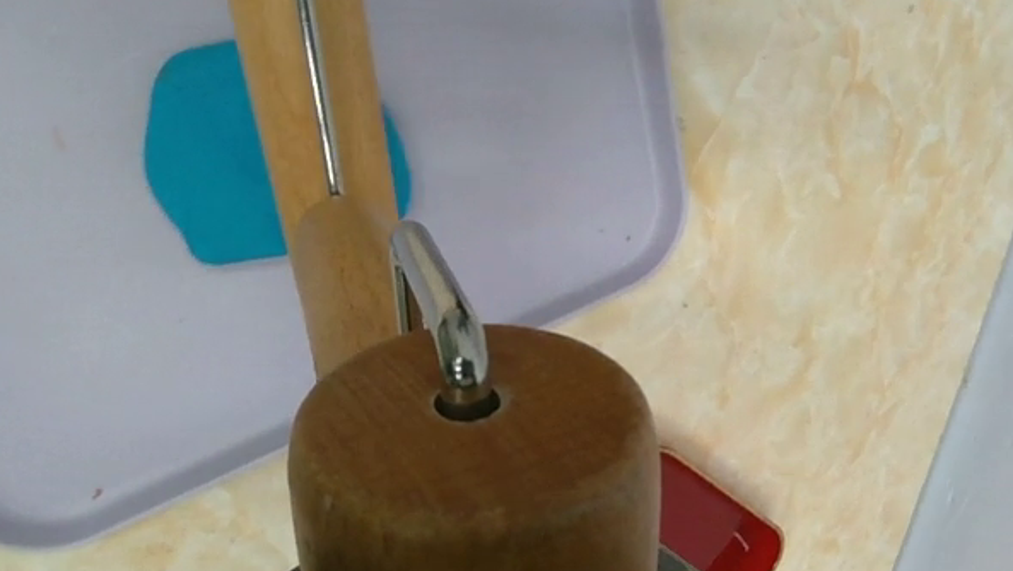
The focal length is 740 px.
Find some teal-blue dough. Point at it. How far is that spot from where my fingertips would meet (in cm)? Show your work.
Where the fingertips would meet: pixel (501, 485), depth ≈ 14.9 cm
Teal-blue dough: pixel (205, 173), depth ≈ 24.7 cm
Ahead = object depth - fingertip depth = 24.7 - 14.9 = 9.8 cm
Right of the fingertips ≈ -10.2 cm
Down from the fingertips ≈ -9.1 cm
Distance = √(ahead² + right² + down²) = √(9.8² + (-10.2)² + (-9.1)²) = 16.8 cm
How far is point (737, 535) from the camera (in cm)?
45.7
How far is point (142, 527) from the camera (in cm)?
29.6
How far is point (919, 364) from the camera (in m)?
0.468
